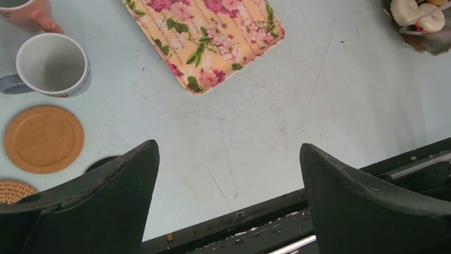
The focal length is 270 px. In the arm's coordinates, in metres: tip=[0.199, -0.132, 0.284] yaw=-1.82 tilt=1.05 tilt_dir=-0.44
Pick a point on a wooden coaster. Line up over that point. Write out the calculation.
Wooden coaster: pixel (45, 134)
Where the gripper would land: (171, 152)
Offset right in the image ≈ -0.166 m
Offset up in the image ≈ 0.023 m
Image right, in the arm's axes = (cos(yaw), sin(yaw)) = (cos(-1.82), sin(-1.82)) = (-0.247, -0.969)
Image up, in the arm's axes = (-sin(yaw), cos(yaw)) = (0.969, -0.247)
Move = offset right × image right + offset up × image up = -0.166 × (-0.247, -0.969) + 0.023 × (0.969, -0.247) = (0.063, 0.155) m
Target = tip + move = (0.199, -0.132) + (0.063, 0.155) = (0.262, 0.023) m
Length of the move = √(0.063² + 0.155²) = 0.167 m
Lined up to begin with (within 0.02 m)? 0.167 ≥ 0.02, so no
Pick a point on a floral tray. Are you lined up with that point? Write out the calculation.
Floral tray: pixel (200, 10)
Where the gripper would land: (171, 152)
Offset right in the image ≈ 0.040 m
Offset up in the image ≈ 0.232 m
Image right, in the arm's axes = (cos(yaw), sin(yaw)) = (cos(-1.82), sin(-1.82)) = (-0.247, -0.969)
Image up, in the arm's axes = (-sin(yaw), cos(yaw)) = (0.969, -0.247)
Move = offset right × image right + offset up × image up = 0.040 × (-0.247, -0.969) + 0.232 × (0.969, -0.247) = (0.215, -0.096) m
Target = tip + move = (0.199, -0.132) + (0.215, -0.096) = (0.414, -0.228) m
Length of the move = √(0.215² + (-0.096)²) = 0.235 m
Lined up (within 0.02 m)? 0.235 ≥ 0.02, so no
